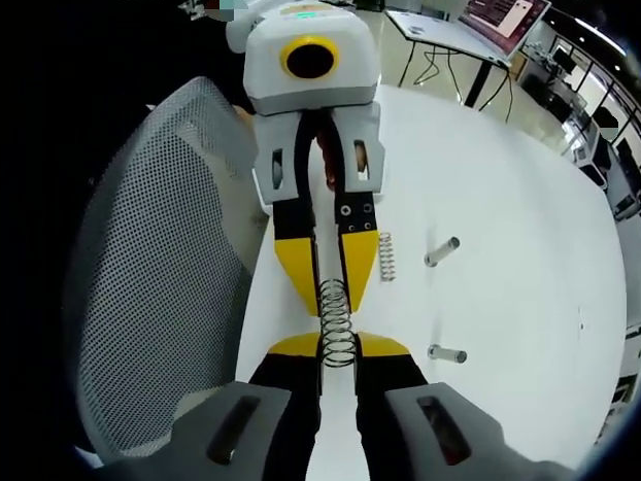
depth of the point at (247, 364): 20 cm
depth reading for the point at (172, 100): 13 cm
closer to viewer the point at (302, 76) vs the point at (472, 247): the point at (302, 76)
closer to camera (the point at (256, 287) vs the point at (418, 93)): the point at (256, 287)
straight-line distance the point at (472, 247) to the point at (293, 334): 24 cm
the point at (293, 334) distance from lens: 21 cm
